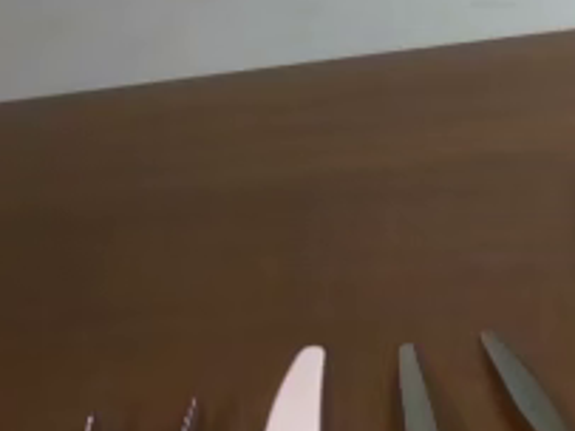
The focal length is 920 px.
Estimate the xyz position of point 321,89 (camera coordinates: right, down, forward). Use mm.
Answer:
(24, -80, 598)

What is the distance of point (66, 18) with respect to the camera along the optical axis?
66.4 cm

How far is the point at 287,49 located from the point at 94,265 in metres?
0.229

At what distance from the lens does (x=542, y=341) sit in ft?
1.147

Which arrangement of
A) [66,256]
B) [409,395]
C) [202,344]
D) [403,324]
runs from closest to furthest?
[409,395], [403,324], [202,344], [66,256]

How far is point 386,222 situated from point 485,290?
8.0 cm

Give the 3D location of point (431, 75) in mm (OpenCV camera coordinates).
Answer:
(92, -89, 580)

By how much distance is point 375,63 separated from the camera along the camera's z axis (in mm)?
613

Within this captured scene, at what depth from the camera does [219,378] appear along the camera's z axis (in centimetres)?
38.4

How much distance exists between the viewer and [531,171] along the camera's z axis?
45.5 centimetres

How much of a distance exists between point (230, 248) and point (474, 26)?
0.819 feet

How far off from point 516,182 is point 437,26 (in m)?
0.195

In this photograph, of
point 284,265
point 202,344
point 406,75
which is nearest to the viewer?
point 202,344

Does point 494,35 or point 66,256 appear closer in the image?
point 66,256

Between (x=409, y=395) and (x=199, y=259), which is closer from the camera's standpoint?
(x=409, y=395)

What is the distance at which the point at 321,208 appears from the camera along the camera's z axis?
476 millimetres

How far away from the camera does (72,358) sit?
16.61 inches

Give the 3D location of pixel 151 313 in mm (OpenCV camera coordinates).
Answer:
(-59, 45, 436)

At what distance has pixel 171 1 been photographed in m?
0.642

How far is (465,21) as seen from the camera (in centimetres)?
60.5

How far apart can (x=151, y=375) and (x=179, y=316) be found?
38mm

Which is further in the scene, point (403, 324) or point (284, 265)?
point (284, 265)

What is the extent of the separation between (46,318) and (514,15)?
34.5 cm
